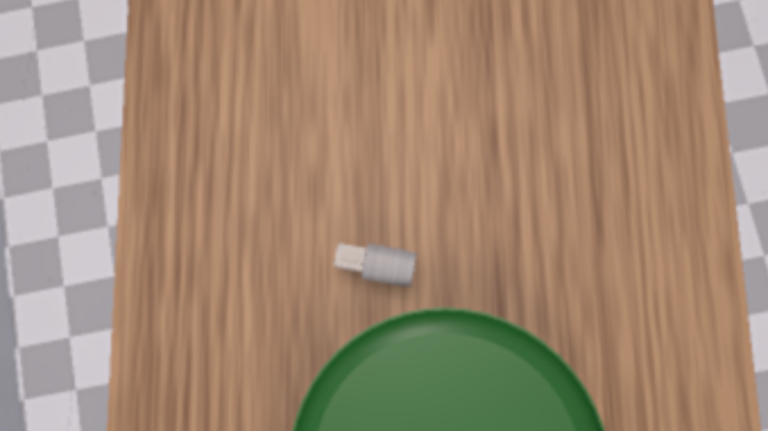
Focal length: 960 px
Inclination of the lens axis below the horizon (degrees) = 77
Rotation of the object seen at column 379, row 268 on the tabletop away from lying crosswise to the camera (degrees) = 11
